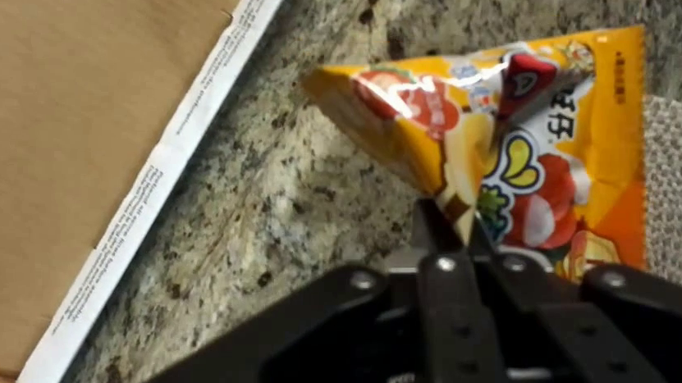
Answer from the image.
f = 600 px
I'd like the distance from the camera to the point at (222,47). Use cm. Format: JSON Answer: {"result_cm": 33.3}
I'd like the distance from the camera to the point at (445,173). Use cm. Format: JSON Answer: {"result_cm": 14.6}
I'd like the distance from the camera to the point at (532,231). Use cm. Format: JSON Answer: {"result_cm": 15.9}
